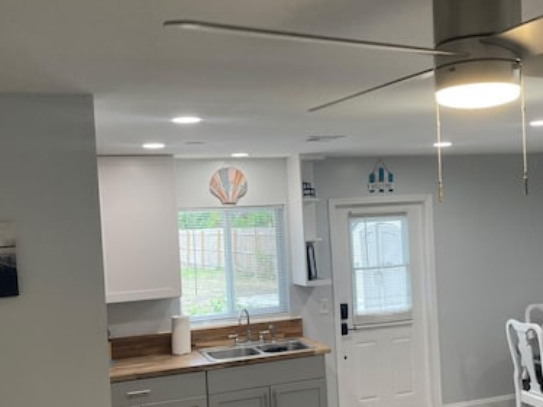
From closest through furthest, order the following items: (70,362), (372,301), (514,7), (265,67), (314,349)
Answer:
(514,7), (265,67), (70,362), (314,349), (372,301)

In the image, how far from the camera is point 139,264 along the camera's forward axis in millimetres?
4910

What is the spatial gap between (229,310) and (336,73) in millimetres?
3611

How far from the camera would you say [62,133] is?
2660mm

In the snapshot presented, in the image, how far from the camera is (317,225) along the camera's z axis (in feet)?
19.0

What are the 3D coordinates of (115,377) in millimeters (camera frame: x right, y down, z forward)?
(-1056, 1180, 4549)

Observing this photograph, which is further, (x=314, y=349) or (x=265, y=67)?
(x=314, y=349)

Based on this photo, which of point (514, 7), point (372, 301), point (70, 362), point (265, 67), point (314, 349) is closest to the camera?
point (514, 7)

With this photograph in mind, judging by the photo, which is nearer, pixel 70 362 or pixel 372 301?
pixel 70 362

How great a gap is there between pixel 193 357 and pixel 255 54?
3.46m

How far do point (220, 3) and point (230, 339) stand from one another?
13.8 ft

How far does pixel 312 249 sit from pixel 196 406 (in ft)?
5.28

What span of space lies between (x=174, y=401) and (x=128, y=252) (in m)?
1.11

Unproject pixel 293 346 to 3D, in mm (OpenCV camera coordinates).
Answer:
(177, 1163, 5354)

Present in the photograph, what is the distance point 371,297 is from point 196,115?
3.37m

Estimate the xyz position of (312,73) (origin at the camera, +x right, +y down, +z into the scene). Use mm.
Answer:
(144, -455, 2347)

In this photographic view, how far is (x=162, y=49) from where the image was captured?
1.99 meters

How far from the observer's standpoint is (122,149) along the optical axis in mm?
4627

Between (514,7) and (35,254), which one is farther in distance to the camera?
(35,254)

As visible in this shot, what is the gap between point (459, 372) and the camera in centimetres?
615

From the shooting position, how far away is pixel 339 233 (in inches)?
232

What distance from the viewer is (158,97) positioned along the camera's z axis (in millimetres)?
2732

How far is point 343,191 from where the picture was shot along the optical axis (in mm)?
5889
